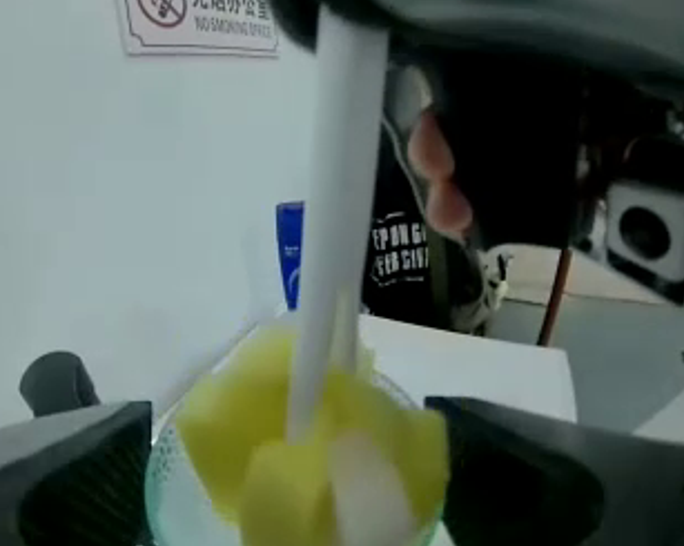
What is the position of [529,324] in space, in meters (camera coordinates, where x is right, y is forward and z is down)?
(0.912, 1.576, 0.261)

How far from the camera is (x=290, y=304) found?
452 millimetres

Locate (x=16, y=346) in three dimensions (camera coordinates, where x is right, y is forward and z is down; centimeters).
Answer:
(-26.1, 19.7, 7.0)

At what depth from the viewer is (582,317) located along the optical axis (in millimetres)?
1571

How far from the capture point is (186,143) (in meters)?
0.32

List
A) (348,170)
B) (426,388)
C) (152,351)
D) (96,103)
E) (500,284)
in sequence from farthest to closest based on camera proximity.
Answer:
1. (500,284)
2. (426,388)
3. (152,351)
4. (96,103)
5. (348,170)

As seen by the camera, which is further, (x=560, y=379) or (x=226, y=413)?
(x=560, y=379)

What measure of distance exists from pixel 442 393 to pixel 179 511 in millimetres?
353

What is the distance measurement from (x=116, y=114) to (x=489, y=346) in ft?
1.64

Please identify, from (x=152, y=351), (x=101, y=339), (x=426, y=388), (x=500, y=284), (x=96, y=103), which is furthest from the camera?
(x=500, y=284)

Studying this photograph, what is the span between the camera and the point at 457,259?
669 millimetres

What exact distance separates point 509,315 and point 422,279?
124.1cm

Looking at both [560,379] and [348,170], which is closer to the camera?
[348,170]

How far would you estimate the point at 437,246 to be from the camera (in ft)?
2.00

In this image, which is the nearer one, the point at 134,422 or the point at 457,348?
the point at 134,422

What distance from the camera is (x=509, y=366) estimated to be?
1.303 ft

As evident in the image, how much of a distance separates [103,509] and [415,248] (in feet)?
1.95

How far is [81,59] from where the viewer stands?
19.6cm

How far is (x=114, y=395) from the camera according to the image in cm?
29.0

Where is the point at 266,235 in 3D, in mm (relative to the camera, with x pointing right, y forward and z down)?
(-110, 477, -55)

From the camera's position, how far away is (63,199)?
0.22 metres

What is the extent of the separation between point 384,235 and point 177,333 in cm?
38.9

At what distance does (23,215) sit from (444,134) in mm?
294
